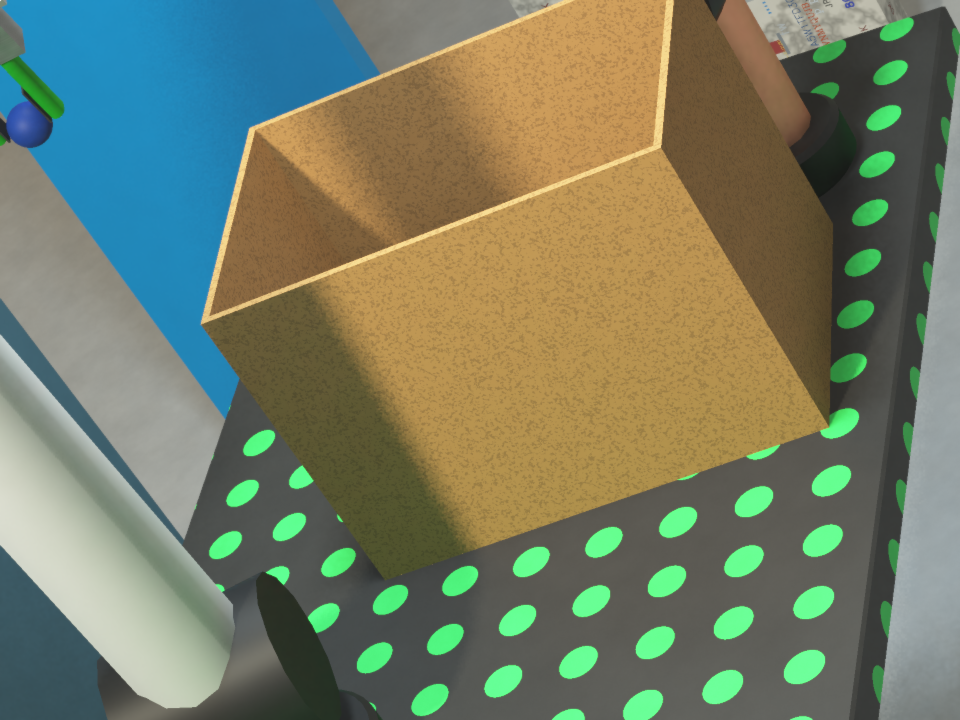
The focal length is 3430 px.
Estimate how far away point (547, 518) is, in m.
2.072
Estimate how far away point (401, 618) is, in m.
2.078
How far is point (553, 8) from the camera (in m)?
2.075
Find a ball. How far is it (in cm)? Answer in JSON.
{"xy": [28, 126], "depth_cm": 209.4}
